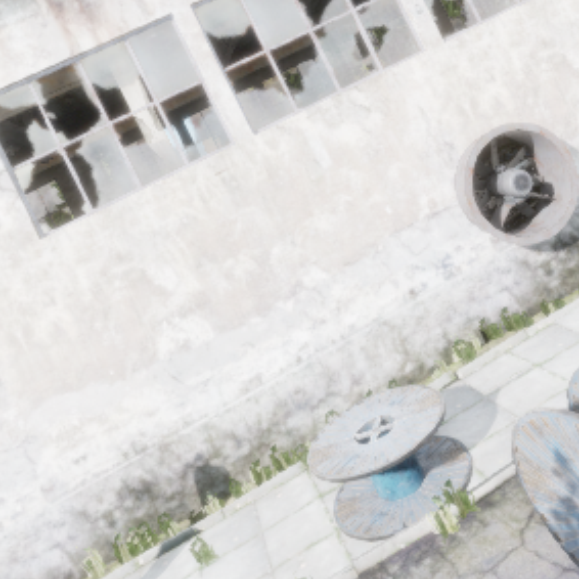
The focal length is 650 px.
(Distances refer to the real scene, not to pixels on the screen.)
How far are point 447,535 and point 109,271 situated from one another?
6.51m

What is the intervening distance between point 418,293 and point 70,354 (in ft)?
20.5

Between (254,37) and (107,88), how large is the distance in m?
7.70

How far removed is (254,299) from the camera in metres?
11.9

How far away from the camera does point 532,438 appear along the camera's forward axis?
6.28 meters

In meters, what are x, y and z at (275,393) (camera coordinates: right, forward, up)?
(-0.28, 12.26, -1.71)

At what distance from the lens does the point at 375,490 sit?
10.2 m

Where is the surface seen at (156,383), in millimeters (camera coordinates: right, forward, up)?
(-2313, 11865, -1504)

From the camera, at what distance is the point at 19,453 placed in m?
11.6

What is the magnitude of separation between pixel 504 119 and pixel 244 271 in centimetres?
573

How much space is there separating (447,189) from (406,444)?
5205 millimetres

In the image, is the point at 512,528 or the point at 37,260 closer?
the point at 512,528

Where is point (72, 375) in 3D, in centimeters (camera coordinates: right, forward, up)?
(-369, 1160, -135)

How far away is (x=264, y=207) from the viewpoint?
11.7 m

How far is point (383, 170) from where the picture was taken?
1202cm

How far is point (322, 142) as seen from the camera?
462 inches

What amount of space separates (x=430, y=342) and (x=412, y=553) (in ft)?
15.1

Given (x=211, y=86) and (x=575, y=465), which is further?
(x=211, y=86)

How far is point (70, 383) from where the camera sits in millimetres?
11612

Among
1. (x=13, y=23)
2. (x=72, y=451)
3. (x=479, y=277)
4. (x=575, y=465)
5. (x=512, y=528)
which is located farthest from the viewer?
(x=479, y=277)

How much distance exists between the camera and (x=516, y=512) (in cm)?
844

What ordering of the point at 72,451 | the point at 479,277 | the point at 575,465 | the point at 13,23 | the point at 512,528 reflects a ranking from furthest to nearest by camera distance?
1. the point at 479,277
2. the point at 72,451
3. the point at 13,23
4. the point at 512,528
5. the point at 575,465
